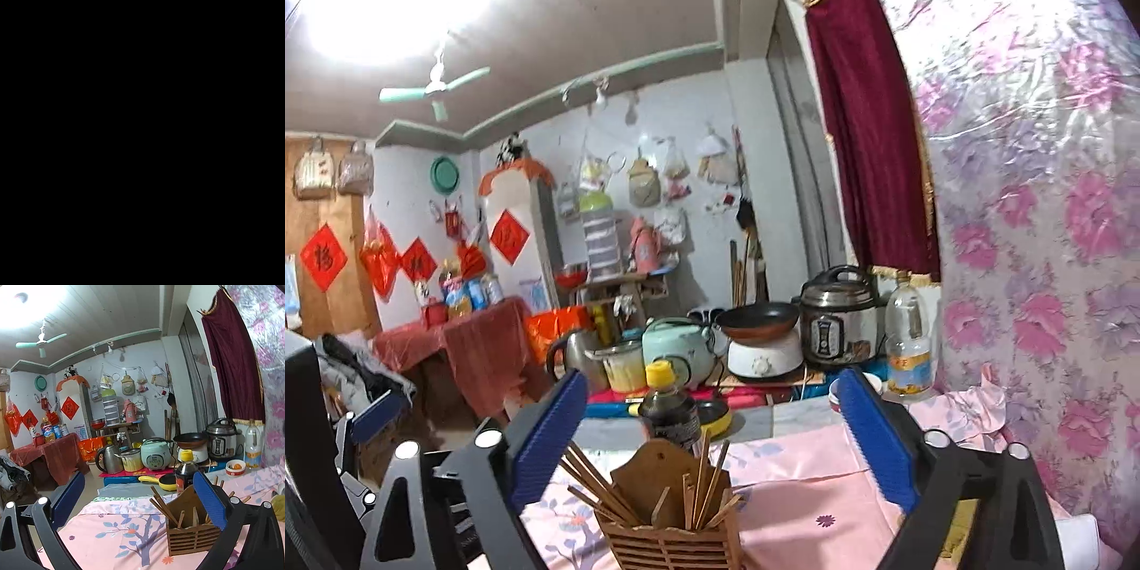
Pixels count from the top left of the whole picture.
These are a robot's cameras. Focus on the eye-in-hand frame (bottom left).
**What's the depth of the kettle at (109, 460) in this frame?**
100.3 cm

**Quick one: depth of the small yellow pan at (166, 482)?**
65.1 cm

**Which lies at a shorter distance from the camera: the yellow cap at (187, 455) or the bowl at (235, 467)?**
the yellow cap

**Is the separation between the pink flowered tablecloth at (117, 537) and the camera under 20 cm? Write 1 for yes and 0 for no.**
0

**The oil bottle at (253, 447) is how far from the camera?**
56.7 cm

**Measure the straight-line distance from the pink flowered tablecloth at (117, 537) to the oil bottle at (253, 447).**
79.2 cm

